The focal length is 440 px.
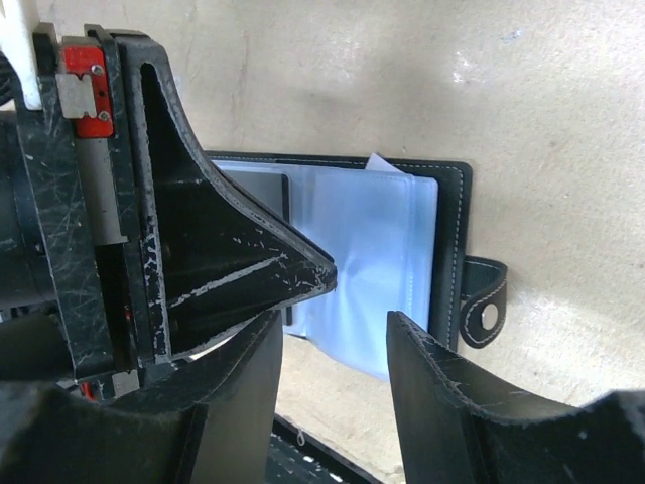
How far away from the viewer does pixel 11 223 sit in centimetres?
11.0

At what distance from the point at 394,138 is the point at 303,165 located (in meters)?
0.048

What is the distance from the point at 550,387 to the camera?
187 millimetres

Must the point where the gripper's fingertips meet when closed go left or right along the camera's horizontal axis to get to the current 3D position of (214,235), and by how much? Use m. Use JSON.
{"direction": "left", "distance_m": 0.041}

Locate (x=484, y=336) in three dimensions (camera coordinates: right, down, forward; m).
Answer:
(0.073, 0.043, 0.195)

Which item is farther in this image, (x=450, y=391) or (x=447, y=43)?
(x=447, y=43)

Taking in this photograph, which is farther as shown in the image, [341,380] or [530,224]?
[341,380]

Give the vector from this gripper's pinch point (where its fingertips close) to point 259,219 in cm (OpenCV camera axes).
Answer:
(-2.5, -3.6, 0.8)

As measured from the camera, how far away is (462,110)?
18.0 centimetres

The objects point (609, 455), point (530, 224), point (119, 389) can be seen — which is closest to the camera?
point (609, 455)

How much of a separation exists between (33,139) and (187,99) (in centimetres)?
17.4

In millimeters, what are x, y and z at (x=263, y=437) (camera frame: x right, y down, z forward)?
(-14, 46, 104)

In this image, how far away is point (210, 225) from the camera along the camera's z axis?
0.493 feet

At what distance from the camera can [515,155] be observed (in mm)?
174

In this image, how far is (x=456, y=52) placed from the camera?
177 mm

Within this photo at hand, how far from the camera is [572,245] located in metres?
0.170

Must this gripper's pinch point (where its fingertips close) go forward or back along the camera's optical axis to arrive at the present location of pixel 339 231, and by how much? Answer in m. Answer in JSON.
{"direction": "forward", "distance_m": 0.067}

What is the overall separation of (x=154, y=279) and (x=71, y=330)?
0.026 metres

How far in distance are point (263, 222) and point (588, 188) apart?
12.3cm

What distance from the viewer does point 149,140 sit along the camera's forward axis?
4.86 inches

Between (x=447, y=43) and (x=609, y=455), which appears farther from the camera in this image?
(x=447, y=43)

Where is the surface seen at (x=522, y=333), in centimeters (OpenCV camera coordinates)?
(8.8, 4.0, 18.9)

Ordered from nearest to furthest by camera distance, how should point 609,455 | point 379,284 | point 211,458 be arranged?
point 609,455 → point 211,458 → point 379,284

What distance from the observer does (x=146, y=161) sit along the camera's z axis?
0.117 metres

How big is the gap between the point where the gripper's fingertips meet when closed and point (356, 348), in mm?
80

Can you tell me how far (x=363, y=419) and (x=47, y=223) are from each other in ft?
0.651

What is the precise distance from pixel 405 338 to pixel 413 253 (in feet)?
0.296
